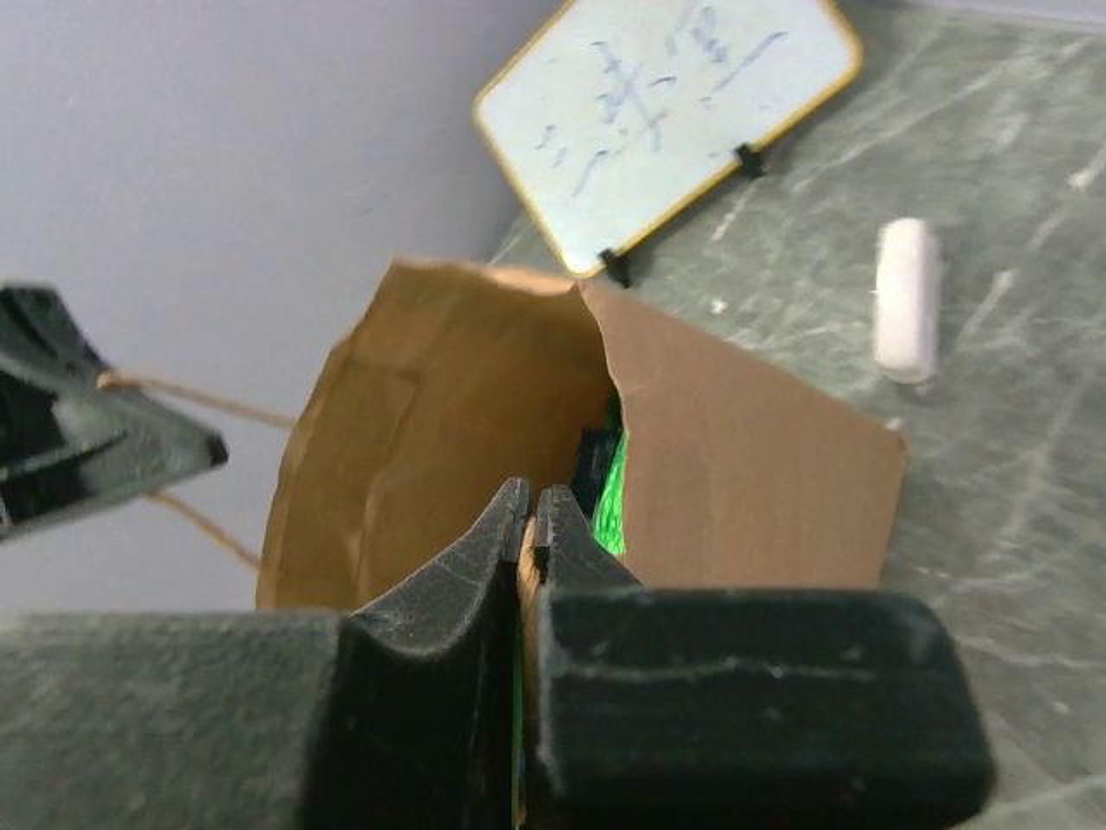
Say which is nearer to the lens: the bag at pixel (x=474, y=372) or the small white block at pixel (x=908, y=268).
The bag.
